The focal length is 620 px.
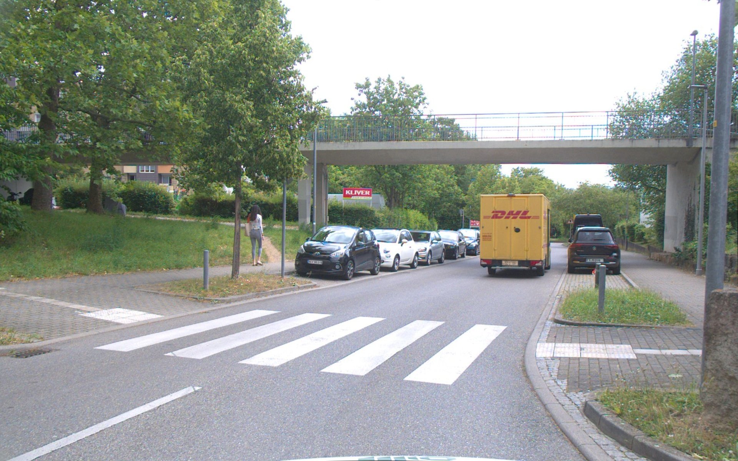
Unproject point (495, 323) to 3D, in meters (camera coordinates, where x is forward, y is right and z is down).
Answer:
(9.87, 1.91, 1.47)

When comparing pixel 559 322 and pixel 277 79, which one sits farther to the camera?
pixel 277 79

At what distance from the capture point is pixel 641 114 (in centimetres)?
3599

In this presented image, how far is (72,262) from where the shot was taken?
581 inches

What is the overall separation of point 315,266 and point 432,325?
349 inches

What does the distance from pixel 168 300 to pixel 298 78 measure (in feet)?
17.8

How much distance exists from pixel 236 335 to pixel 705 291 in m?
11.4

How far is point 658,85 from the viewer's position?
3861 cm

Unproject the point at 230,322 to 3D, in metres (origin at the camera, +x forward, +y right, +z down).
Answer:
(9.47, -2.21, 1.39)

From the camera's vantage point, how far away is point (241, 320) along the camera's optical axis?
9848 millimetres

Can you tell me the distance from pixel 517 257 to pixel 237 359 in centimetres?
1490

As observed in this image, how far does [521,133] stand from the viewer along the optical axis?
34.4 m

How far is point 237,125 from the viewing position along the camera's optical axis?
13.0m

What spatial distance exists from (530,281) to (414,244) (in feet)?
20.3

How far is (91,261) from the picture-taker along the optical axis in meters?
14.9

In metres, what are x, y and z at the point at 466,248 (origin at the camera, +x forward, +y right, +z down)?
(36.25, 5.34, 1.23)

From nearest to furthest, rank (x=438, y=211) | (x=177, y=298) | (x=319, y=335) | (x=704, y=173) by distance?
(x=319, y=335) → (x=177, y=298) → (x=704, y=173) → (x=438, y=211)

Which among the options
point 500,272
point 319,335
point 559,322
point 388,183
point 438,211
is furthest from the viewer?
point 438,211

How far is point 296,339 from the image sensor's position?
8129 millimetres

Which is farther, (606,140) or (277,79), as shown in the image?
(606,140)

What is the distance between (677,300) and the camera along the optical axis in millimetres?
11764

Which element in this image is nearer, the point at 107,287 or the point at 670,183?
the point at 107,287

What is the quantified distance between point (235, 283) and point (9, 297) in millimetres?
4659
